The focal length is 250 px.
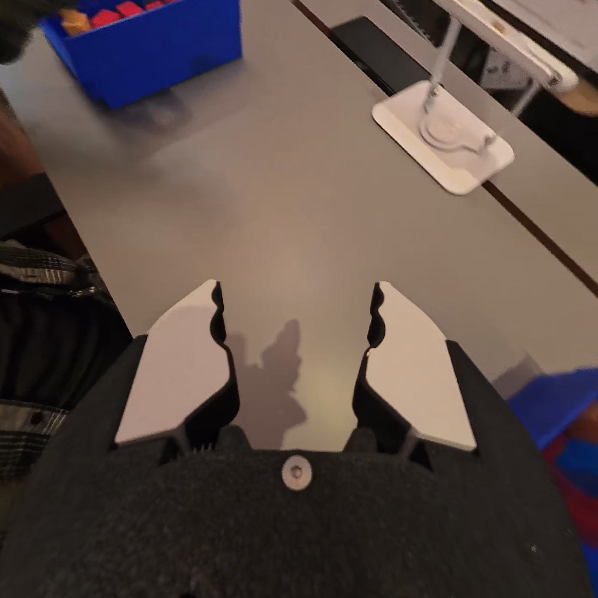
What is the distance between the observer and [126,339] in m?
0.401

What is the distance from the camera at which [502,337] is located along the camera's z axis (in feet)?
1.144

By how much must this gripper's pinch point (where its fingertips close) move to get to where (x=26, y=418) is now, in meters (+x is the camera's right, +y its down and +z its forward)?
(-0.280, 0.132, 0.114)

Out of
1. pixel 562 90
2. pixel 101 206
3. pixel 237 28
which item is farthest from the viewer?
pixel 237 28

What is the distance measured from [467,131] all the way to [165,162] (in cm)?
52.5

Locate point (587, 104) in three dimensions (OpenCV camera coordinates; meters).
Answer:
(0.316, -0.213, 0.275)

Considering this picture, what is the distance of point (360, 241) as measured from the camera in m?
0.382

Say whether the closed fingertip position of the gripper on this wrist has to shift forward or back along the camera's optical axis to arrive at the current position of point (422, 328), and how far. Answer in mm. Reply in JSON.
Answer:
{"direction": "back", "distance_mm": 51}

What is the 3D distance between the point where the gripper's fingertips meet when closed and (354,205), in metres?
0.305

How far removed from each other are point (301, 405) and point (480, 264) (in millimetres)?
335

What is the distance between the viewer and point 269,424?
0.990ft

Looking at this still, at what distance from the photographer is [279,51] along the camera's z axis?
496 millimetres

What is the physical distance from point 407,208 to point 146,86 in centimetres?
48.8

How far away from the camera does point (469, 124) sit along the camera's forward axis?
1.502ft

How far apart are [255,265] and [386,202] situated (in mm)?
235

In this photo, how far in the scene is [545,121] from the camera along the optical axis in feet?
2.999

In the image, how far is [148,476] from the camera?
5.0 cm

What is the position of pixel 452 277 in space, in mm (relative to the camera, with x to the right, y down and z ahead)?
(227, -32, 372)

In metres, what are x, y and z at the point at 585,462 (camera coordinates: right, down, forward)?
(0.244, 0.139, 0.214)

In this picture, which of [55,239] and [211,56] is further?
[55,239]

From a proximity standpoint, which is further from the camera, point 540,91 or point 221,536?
point 540,91

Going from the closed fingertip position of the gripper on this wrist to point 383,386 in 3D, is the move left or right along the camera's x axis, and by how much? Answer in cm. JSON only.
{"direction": "right", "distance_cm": 2.4}

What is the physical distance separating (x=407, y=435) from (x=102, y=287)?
1.606 feet

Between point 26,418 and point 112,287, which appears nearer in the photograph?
point 26,418

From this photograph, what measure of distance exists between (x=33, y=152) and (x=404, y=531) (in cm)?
107.5

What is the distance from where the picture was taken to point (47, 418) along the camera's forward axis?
276mm

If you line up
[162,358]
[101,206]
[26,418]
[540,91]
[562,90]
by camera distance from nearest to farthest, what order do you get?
[162,358]
[26,418]
[562,90]
[101,206]
[540,91]
